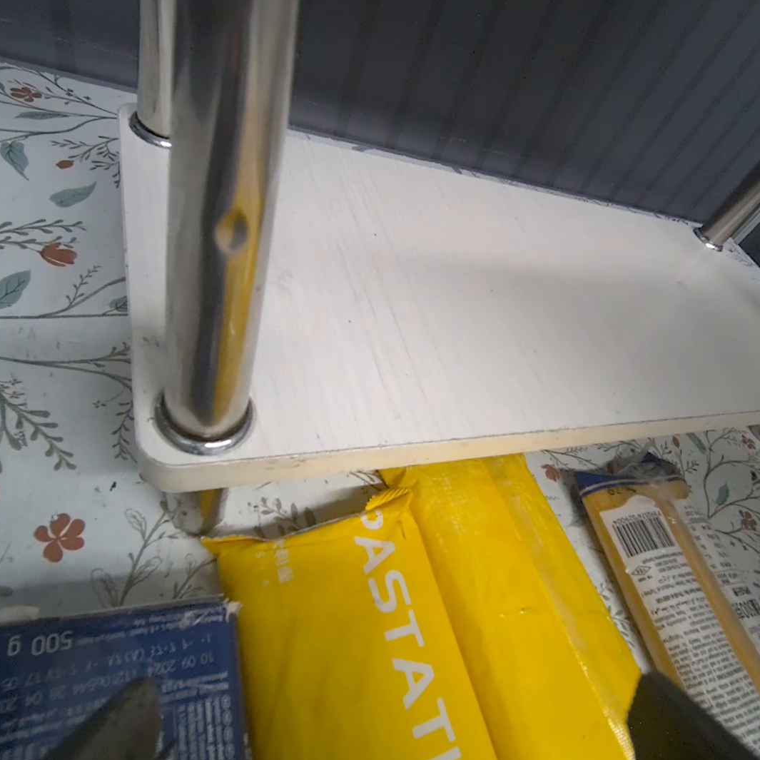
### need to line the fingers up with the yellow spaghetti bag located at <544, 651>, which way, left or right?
right

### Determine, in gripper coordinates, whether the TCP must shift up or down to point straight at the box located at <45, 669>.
down

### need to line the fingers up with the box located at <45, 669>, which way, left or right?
left

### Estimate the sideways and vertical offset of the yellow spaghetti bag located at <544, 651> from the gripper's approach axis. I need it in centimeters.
right: 6.1 cm, down: 7.8 cm

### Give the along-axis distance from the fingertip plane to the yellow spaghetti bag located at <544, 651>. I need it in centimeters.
approximately 7.4 cm

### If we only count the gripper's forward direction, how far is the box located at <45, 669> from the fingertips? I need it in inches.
approximately 1.0 in

